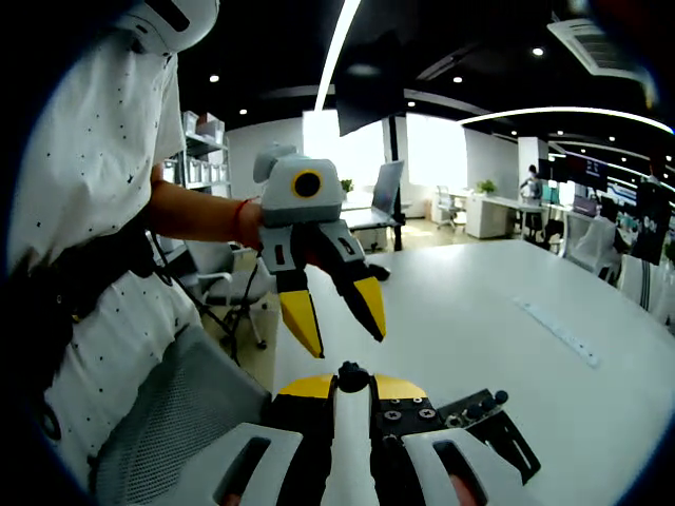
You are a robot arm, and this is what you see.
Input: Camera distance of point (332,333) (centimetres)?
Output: 42.8cm
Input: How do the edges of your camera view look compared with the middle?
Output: Dark and vignetted
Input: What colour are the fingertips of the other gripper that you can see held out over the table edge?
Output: They are yellow.
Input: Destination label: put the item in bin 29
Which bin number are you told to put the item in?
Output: Bin 29
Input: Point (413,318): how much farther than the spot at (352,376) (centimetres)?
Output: 34.2cm
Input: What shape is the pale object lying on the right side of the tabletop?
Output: A long, thin strip
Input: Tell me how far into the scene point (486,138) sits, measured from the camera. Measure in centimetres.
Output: 427.8cm
